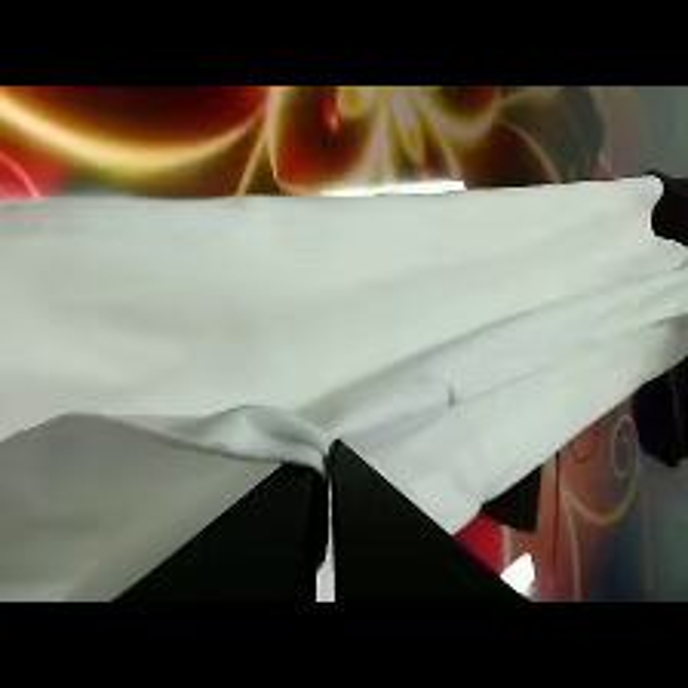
Tell me the distance from the viewpoint to the spot at (x=115, y=179). (in cm) Return JSON.

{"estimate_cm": 29.7}

Measure how much further back the spot at (x=333, y=155) is relative to the spot at (x=152, y=121). (in cm) Return JSON.

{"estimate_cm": 7.7}

Depth-wise, the spot at (x=262, y=148) or the spot at (x=136, y=148): which comes first? Return JSON.

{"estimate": "spot at (x=136, y=148)"}

Distance of the spot at (x=130, y=152) from the lens, in cm? Return JSON.

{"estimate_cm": 30.3}

What depth would a depth sensor at the camera report for the spot at (x=683, y=462), in cm? Return JSON.

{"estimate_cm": 71.1}

Now find how far the spot at (x=683, y=462) is from the spot at (x=262, y=148). (in cm) Return JSON.

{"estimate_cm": 55.8}

